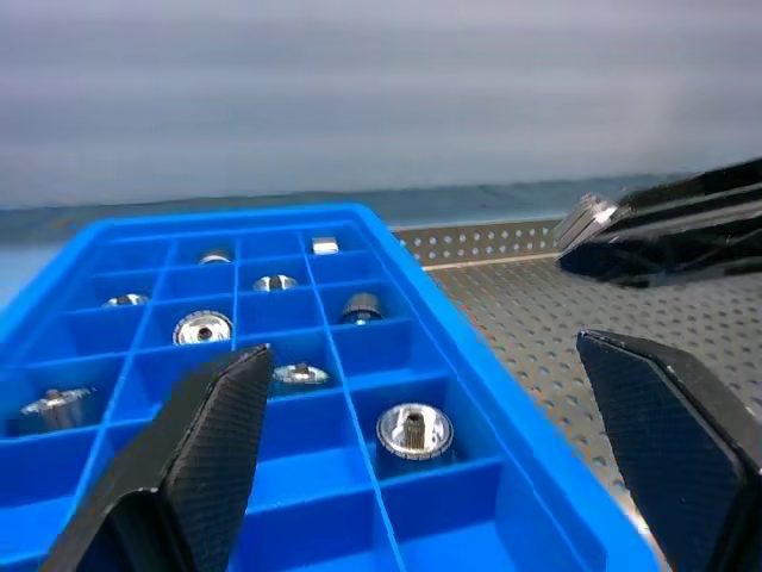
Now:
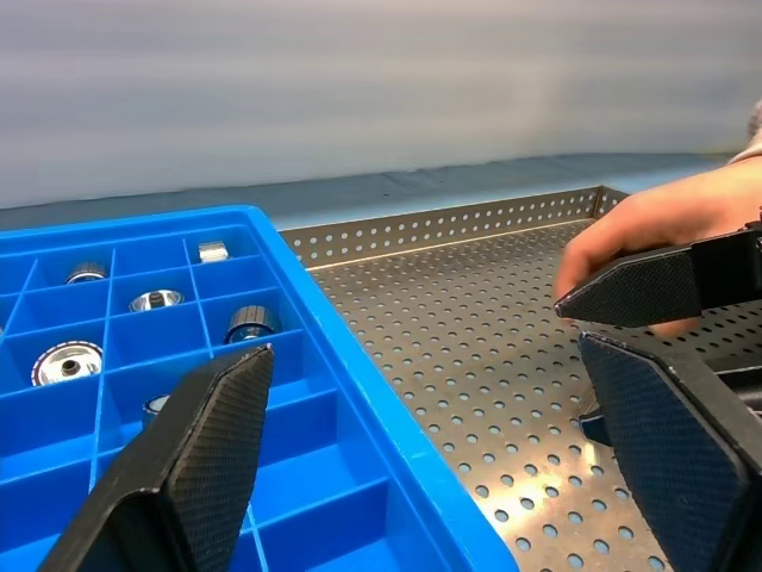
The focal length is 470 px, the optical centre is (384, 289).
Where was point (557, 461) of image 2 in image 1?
hidden
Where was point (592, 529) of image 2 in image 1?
hidden
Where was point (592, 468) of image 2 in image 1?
hidden
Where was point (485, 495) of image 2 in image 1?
hidden
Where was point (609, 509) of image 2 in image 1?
hidden
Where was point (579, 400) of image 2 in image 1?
hidden
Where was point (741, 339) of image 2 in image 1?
out of view
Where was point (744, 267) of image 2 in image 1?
out of view
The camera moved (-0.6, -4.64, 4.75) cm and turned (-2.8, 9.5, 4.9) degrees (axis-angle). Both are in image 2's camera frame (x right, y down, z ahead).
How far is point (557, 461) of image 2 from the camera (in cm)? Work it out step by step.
Same point in image 1: hidden, so can't triangulate
Depth ≈ 26.0 cm
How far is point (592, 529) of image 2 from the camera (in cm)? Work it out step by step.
Same point in image 1: hidden, so can't triangulate
Depth ≈ 22.3 cm
